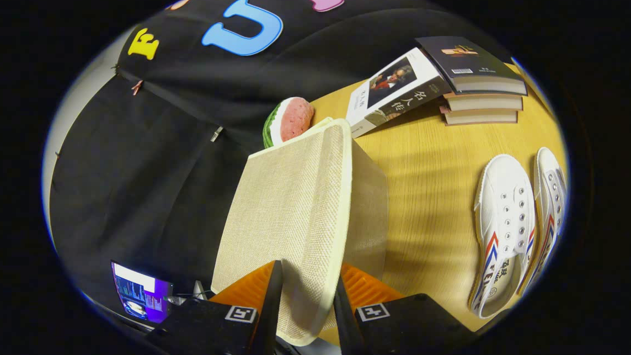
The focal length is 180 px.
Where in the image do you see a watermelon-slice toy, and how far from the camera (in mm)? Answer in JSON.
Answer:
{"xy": [289, 121], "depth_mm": 516}

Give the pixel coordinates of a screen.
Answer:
(140, 297)

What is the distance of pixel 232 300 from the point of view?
0.071 m

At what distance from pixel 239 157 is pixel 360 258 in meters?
1.026

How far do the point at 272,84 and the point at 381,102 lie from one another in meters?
0.599

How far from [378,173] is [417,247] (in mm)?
149

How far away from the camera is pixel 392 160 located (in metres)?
0.335

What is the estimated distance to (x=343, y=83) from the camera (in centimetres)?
66.5

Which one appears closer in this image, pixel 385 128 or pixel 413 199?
pixel 413 199

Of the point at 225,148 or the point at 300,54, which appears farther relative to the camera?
the point at 225,148

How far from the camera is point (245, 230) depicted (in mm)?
208

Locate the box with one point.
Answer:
(366, 204)

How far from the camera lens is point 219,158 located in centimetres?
93.7

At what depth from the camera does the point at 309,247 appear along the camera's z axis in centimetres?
12.9

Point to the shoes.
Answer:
[507,231]

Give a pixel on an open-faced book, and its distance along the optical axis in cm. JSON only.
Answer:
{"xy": [396, 90], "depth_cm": 27.7}

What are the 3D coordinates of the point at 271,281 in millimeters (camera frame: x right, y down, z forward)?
(-30, 81, 101)

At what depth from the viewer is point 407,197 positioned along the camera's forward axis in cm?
27.9

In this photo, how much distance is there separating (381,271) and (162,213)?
98.3 cm

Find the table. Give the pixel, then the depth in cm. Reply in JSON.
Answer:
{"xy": [429, 170], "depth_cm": 27.0}

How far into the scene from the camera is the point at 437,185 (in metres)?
0.249

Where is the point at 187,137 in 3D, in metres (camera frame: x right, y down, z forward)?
(-0.712, -0.272, 0.815)
